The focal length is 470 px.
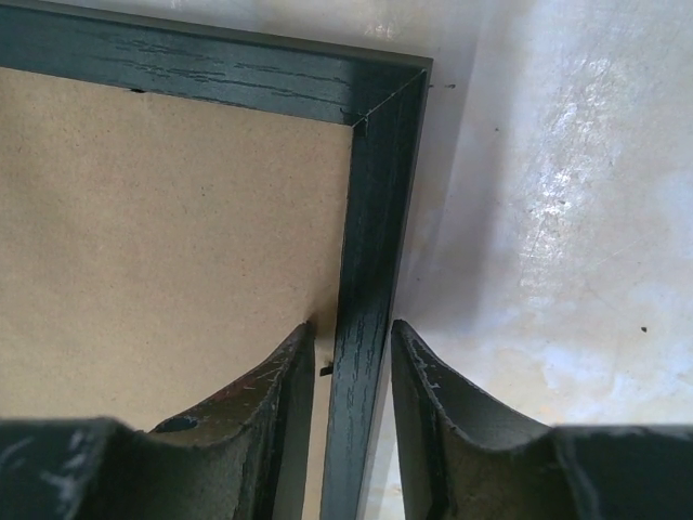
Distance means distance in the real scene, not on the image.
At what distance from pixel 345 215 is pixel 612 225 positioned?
0.233 feet

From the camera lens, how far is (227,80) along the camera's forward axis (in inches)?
4.60

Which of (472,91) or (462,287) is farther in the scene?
(462,287)

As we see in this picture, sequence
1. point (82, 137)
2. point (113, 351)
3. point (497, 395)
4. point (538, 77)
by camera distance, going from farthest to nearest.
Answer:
point (113, 351), point (497, 395), point (82, 137), point (538, 77)

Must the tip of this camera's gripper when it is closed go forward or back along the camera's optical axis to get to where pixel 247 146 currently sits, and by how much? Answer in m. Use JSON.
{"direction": "back", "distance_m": 0.022}

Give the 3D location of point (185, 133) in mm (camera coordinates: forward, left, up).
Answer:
(128, 43, 34)

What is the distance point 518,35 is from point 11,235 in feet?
0.559

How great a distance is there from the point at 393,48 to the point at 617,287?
3.50 inches

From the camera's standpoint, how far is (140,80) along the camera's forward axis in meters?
0.122

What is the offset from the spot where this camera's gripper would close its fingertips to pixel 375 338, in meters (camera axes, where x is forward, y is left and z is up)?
(0.000, -0.007, -0.004)

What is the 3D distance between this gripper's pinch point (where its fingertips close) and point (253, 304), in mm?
34

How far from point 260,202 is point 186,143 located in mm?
25

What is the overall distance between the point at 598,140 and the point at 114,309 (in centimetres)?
16.4

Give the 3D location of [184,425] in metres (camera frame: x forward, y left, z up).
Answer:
(0.070, 0.024, -0.024)

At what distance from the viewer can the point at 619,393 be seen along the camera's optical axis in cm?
14.6

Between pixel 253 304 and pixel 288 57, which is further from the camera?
pixel 253 304

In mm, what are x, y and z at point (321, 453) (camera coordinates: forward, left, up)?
(186, 10, -77)

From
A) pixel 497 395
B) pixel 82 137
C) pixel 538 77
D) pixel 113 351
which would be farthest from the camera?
pixel 113 351

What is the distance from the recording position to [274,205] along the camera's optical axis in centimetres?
13.5

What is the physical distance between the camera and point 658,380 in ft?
0.460

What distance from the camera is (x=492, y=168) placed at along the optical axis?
119 millimetres

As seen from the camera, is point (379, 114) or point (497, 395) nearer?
point (379, 114)

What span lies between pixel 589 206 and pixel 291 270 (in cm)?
8.6

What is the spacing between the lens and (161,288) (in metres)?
0.161

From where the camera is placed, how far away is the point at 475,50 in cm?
10.6

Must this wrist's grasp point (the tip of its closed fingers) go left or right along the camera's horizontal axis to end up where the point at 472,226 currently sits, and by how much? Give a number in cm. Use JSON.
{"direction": "right", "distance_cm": 3.3}

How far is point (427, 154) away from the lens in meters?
0.122
